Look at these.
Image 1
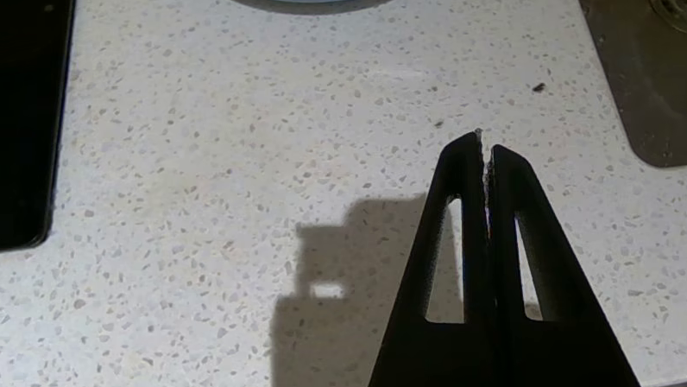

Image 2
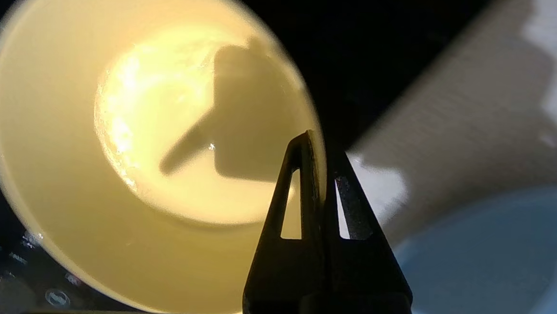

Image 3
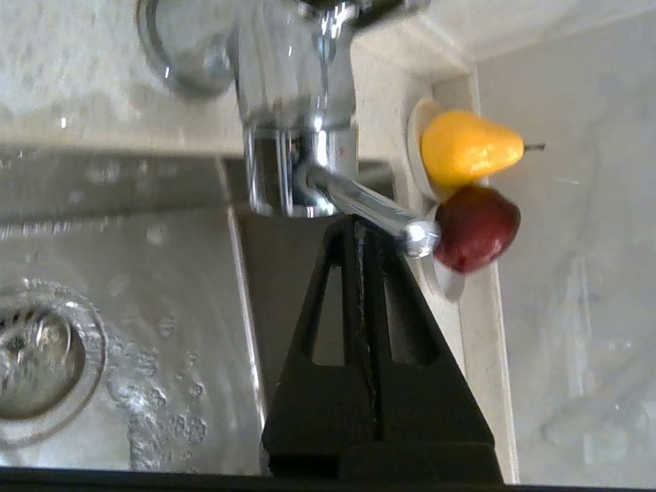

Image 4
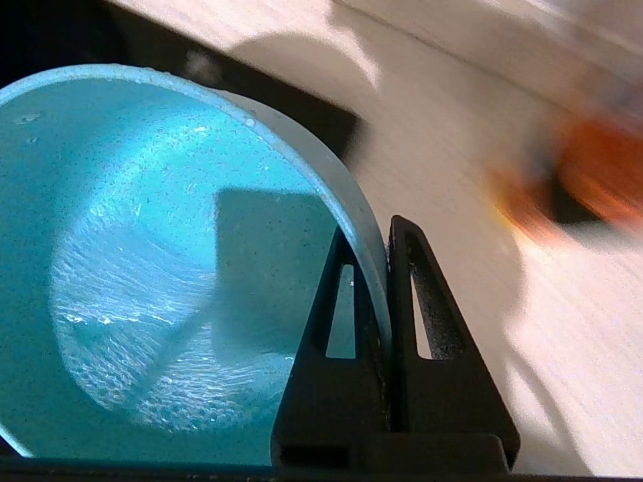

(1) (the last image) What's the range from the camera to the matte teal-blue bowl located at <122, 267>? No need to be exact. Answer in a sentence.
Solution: It's 0.18 meters away.
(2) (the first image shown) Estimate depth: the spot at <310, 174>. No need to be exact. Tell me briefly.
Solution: Approximately 0.27 meters.
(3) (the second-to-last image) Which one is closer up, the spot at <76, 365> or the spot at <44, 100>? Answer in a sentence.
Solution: The spot at <44, 100> is in front.
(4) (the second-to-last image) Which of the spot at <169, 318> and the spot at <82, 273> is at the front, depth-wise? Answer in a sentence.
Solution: The spot at <82, 273> is closer to the camera.
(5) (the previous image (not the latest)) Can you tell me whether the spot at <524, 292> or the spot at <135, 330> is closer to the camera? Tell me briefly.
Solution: the spot at <135, 330>
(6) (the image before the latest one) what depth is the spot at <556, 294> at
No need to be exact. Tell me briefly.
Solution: About 0.48 meters.
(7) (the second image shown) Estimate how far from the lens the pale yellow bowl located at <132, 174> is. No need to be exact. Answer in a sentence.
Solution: I'd say 0.17 meters.
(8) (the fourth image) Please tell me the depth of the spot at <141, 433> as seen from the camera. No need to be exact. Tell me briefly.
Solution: Approximately 0.16 meters.
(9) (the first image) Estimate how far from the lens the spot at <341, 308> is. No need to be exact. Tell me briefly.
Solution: 0.25 meters from the camera.
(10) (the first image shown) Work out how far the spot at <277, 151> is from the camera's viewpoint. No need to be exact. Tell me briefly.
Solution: 0.28 meters or so.
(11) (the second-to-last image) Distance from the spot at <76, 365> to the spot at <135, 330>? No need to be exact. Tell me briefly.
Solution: About 0.06 meters.
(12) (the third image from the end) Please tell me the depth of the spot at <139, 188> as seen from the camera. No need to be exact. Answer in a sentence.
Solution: That's 0.17 meters.
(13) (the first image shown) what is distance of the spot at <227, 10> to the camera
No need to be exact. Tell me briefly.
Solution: Somewhere near 0.32 meters.
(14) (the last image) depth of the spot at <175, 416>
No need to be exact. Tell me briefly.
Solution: Roughly 0.17 meters.
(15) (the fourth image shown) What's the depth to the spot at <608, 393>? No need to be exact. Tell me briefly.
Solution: Estimated at 0.22 meters.
